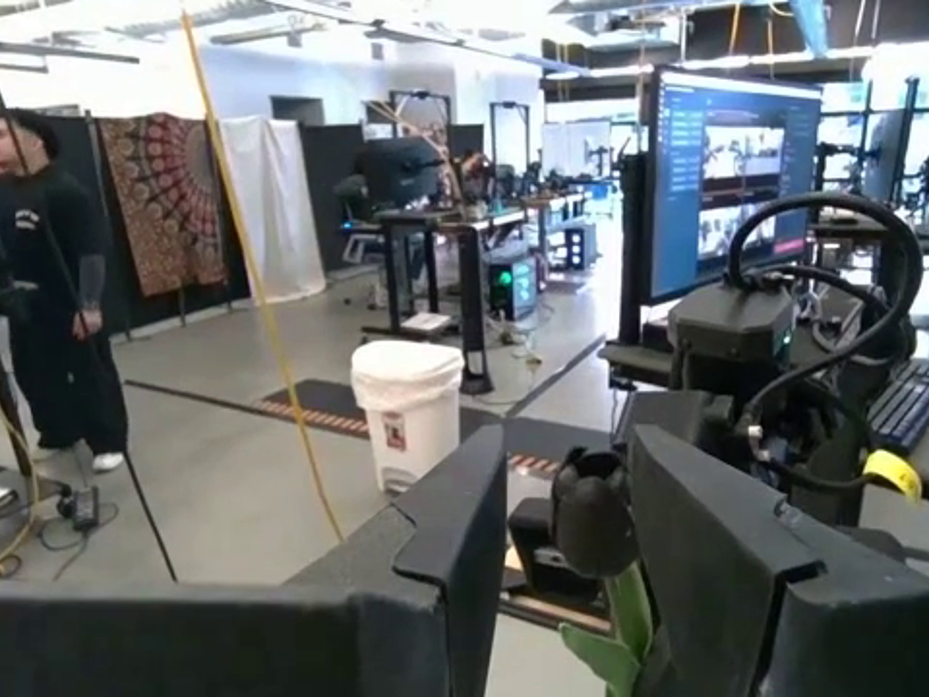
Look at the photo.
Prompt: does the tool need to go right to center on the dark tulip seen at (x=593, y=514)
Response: Yes.

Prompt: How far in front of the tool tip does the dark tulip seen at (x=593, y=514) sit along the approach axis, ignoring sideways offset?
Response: About 9.0 centimetres.

